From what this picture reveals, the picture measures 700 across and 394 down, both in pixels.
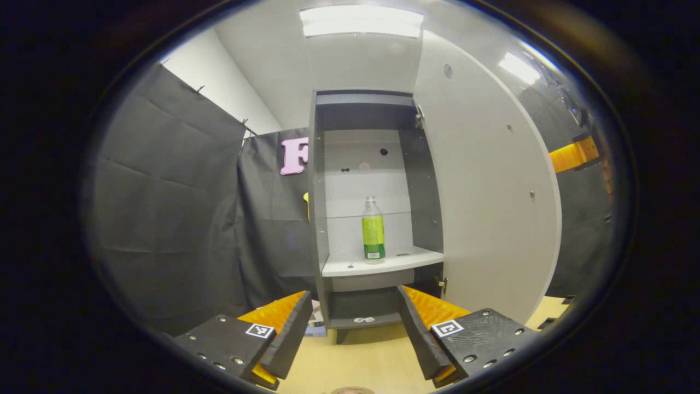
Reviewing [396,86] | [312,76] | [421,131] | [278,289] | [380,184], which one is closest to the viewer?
[421,131]

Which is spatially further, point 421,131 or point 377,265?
point 421,131

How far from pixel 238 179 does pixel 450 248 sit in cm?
139.5

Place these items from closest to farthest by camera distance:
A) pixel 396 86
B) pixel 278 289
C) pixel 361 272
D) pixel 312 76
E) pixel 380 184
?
pixel 361 272 < pixel 380 184 < pixel 278 289 < pixel 312 76 < pixel 396 86

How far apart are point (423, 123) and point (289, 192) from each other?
37.96 inches

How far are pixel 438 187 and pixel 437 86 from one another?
0.352m

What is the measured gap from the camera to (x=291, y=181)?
119.5 centimetres

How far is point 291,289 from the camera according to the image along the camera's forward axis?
0.939m

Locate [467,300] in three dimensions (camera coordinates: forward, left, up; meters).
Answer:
(0.285, -0.290, -0.283)

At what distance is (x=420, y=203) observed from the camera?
0.631 m

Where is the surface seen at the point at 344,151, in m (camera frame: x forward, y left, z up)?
(0.793, 0.023, 0.256)

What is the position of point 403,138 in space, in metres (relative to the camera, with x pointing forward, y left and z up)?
(0.752, -0.255, 0.324)

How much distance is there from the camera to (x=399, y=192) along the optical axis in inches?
29.92

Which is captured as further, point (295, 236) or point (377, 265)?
point (295, 236)

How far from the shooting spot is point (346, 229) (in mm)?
721

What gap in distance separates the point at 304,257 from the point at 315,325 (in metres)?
0.549

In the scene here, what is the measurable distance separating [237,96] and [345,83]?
1.696 meters

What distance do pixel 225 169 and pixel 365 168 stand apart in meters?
1.009

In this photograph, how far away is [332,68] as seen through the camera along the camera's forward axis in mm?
1897

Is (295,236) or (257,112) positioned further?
(257,112)

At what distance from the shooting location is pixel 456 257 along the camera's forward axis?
36.7 centimetres

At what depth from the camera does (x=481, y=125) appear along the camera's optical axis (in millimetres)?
251

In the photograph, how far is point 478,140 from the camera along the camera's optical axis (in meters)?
0.275
